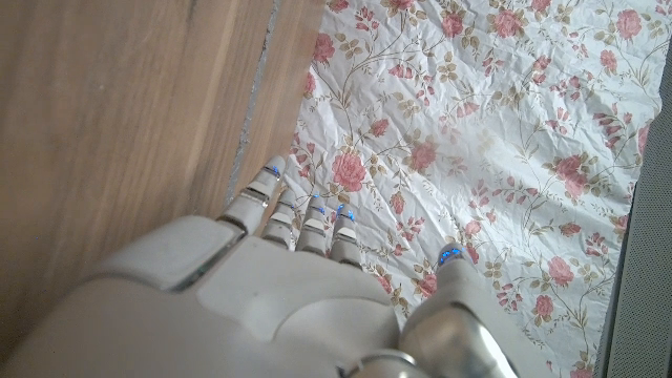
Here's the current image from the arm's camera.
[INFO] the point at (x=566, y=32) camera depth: 52.9 cm.
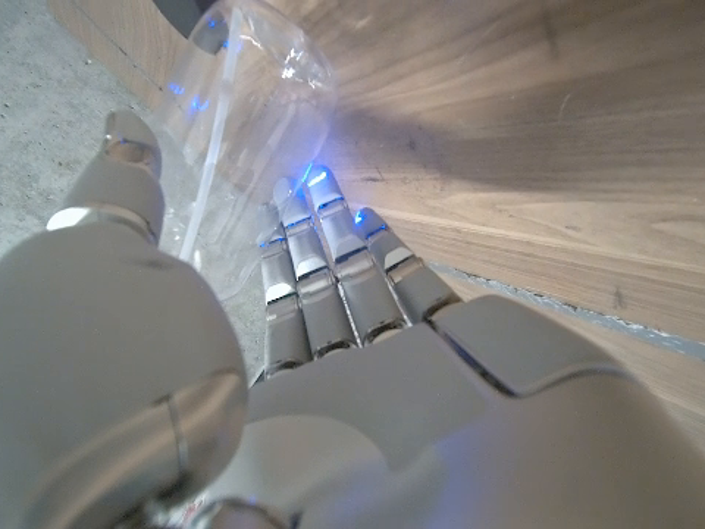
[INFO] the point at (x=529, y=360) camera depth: 6.7 cm.
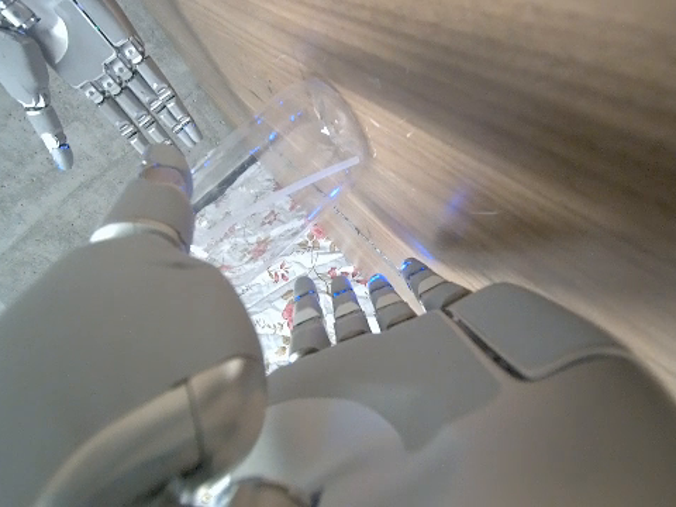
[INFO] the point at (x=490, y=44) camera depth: 7.2 cm.
